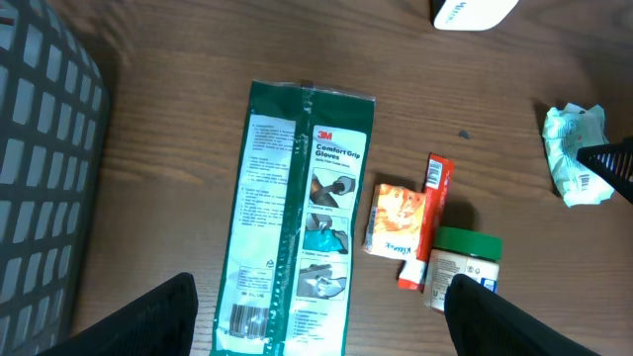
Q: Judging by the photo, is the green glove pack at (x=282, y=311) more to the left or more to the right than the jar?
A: left
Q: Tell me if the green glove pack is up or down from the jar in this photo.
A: down
